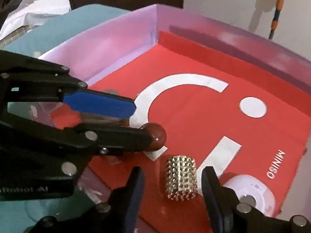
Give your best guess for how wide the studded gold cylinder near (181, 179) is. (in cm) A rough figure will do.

2 centimeters

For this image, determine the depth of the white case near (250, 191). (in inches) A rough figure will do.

5 inches

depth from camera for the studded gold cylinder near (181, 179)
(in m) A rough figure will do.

0.14 meters

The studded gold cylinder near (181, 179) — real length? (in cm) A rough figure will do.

3 centimeters

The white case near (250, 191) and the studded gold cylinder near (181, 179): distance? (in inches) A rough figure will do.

2 inches

